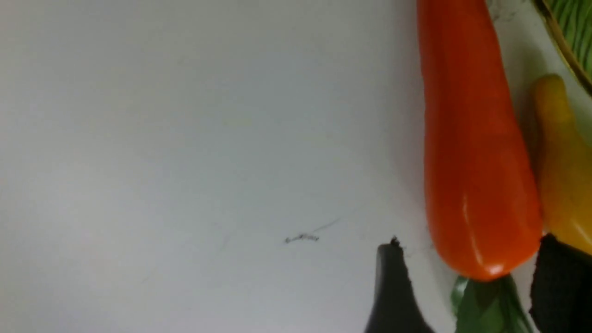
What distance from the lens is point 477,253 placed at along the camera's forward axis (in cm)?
16.3

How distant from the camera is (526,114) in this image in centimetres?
18.9

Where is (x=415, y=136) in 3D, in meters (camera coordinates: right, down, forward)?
(0.053, -0.018, 0.203)

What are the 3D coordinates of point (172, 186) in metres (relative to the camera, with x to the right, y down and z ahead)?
(-0.071, 0.007, 0.227)

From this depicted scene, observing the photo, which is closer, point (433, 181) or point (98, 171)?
point (433, 181)

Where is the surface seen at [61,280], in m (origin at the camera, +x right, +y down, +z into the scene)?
(-0.140, 0.061, 0.243)

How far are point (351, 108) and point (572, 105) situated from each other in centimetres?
9.6

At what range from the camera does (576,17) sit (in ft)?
0.58

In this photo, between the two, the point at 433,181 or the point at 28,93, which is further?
the point at 28,93

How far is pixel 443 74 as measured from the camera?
0.552ft

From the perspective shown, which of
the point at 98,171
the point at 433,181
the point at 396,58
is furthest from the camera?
the point at 98,171

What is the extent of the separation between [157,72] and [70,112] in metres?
0.06

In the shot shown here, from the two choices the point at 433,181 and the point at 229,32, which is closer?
the point at 433,181

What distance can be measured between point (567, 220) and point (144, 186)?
20.1cm

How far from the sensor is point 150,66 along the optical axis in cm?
22.4

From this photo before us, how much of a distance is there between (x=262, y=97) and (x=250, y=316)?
0.12 m

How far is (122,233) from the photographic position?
23.4 centimetres

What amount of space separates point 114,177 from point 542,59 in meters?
0.22

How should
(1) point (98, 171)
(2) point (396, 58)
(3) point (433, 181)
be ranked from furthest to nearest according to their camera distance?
(1) point (98, 171)
(2) point (396, 58)
(3) point (433, 181)

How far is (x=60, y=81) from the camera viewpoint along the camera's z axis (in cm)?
23.3

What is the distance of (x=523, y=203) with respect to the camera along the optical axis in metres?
0.16

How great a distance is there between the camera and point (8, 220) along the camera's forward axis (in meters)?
0.25
